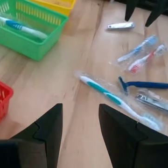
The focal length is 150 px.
1. lateral/vertical alignment correction for the toothbrush at (6, 21)
A. right by 5in, down by 3in
B. left by 5in, up by 3in
C. left by 5in, down by 3in
D. right by 5in, up by 3in
B
2. How far is the toothbrush at (6, 21) from me, looking through this camera?
A. 24in
B. 12in
C. 51in
B
